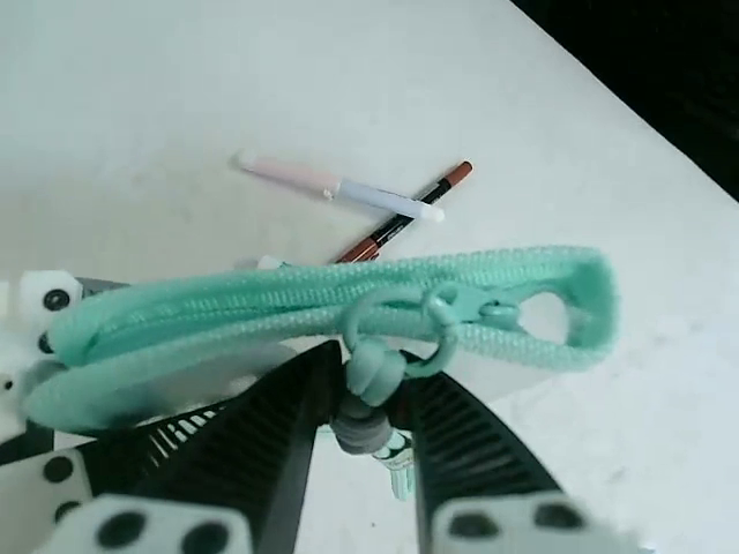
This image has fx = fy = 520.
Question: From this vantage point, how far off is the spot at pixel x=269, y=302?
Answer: Around 5.2 inches.

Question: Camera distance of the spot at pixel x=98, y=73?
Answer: Around 14.2 inches.

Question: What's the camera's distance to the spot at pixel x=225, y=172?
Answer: Around 14.0 inches.

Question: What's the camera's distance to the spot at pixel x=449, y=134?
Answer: Around 15.8 inches.

